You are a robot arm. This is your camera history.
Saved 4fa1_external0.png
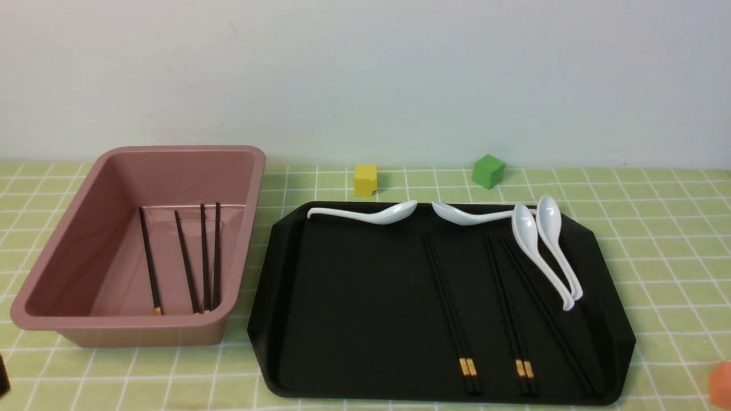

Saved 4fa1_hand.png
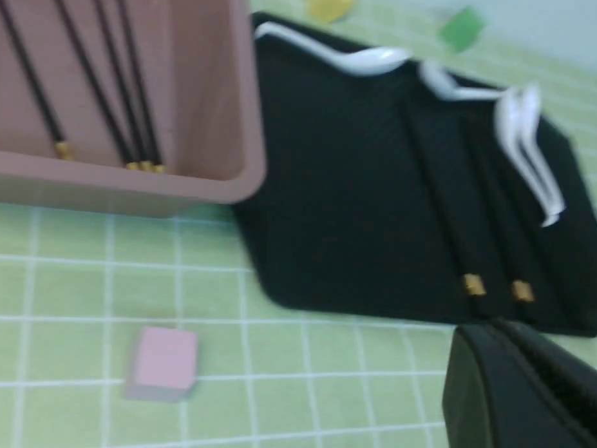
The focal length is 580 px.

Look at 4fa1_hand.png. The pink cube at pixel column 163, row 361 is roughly 1.5 inches across.
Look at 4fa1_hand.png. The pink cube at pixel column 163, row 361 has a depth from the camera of 13.4 inches.
